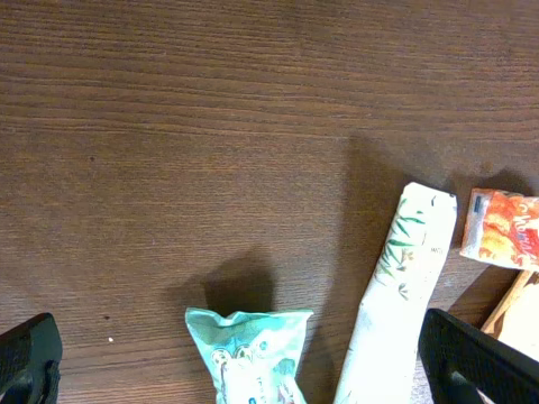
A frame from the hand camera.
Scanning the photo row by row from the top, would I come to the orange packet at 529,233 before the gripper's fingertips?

yes

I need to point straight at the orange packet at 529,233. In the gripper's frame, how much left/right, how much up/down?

20.3 centimetres right, 6.0 centimetres down

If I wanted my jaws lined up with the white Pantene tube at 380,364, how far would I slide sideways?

9.6 centimetres right

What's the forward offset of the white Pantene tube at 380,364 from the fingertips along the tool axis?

10.6 centimetres

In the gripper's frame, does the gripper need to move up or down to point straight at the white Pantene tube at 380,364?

down

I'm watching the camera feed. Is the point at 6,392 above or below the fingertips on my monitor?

below

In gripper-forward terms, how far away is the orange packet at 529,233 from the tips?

14.9 centimetres

